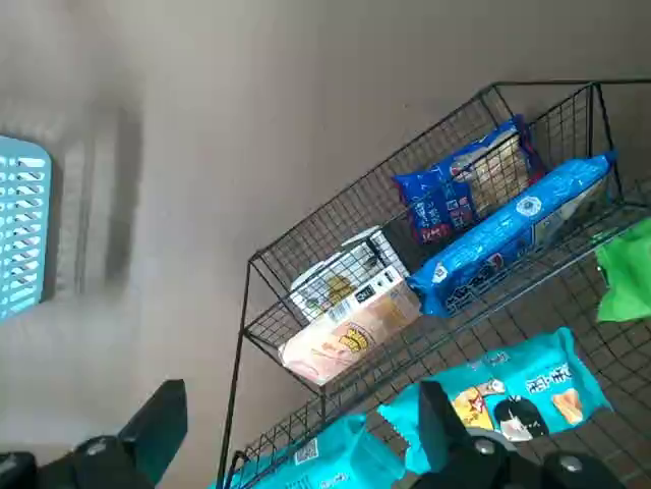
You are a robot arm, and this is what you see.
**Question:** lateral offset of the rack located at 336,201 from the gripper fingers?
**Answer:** 2.0 centimeters to the right.

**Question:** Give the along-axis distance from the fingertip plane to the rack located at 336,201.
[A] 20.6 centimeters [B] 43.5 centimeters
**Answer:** B

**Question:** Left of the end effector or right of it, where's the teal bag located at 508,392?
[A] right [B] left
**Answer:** A

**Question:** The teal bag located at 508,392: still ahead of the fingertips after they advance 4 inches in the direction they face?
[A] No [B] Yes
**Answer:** A

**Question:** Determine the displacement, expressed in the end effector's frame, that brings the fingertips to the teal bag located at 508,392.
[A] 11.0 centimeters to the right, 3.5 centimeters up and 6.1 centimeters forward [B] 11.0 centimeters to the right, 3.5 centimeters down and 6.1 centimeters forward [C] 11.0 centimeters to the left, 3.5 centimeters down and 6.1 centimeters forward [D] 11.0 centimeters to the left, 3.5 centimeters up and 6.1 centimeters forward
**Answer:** B

